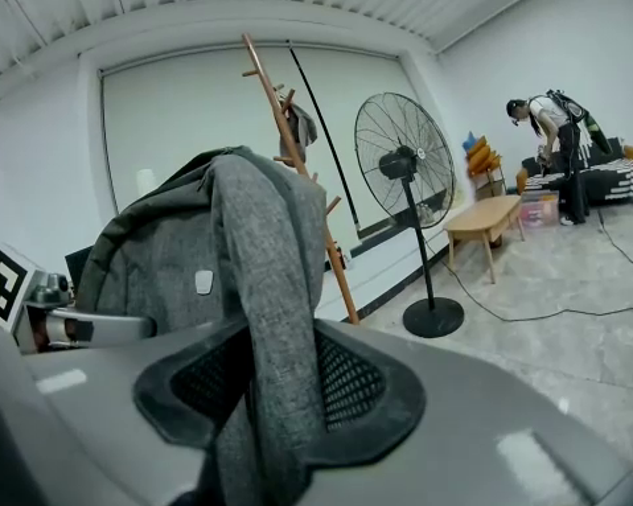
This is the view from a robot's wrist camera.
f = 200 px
How far into the scene is pixel column 123, row 138, counting from the camera?
[1] 1.59 meters [2] 0.86 meters [3] 0.46 meters
Answer: 2
Can you tell how far pixel column 453, row 295 is from the camera?
[1] 0.95 meters [2] 1.48 meters [3] 0.62 meters [4] 0.40 meters
Answer: 2
Distance from pixel column 301, row 95 to pixel column 453, row 295?
[1] 2.09 meters [2] 3.13 meters [3] 0.93 meters [4] 1.40 meters
Answer: 1
How far into the scene is pixel column 335, row 44, counting from the camera?
[1] 0.38 meters [2] 3.06 meters [3] 0.76 meters [4] 1.52 meters
Answer: 4
Is pixel column 348, row 192 further away from the camera than pixel column 114, row 249?
[1] Yes [2] No
Answer: 1
What's the distance to pixel column 389, row 316 from the camera position?
[1] 0.99 meters [2] 2.43 meters [3] 1.55 meters
Answer: 3
